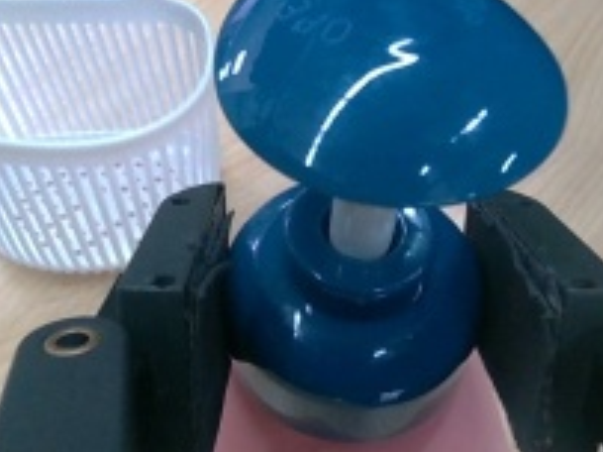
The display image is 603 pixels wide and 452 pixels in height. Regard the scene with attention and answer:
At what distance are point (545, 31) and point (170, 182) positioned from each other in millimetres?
286

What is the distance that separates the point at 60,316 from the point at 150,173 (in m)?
0.091

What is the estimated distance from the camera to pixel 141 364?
7.9cm

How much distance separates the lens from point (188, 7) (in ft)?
0.921

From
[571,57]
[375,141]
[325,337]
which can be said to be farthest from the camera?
[571,57]

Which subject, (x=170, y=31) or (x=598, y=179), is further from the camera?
(x=598, y=179)

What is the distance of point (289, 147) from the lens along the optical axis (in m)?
0.068

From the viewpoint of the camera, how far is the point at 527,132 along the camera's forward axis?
68mm

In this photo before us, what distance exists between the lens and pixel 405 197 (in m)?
0.067

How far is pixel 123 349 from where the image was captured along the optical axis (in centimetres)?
7.3

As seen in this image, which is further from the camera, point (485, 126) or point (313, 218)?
point (313, 218)

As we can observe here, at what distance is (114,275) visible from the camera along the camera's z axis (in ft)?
1.019

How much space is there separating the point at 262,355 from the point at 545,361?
38 mm

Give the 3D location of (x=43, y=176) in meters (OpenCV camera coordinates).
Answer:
(-0.099, -0.019, 0.247)

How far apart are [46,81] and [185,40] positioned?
0.082 meters

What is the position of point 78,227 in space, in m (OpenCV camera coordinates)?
(-0.095, 0.001, 0.275)

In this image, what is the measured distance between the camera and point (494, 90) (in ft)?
0.221

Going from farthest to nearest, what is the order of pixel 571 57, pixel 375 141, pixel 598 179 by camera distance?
pixel 571 57 > pixel 598 179 > pixel 375 141

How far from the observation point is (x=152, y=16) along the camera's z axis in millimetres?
293

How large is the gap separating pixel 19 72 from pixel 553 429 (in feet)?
1.022

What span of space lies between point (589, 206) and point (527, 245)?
276 millimetres

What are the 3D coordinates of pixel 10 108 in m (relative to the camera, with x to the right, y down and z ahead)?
(-0.148, -0.060, 0.331)
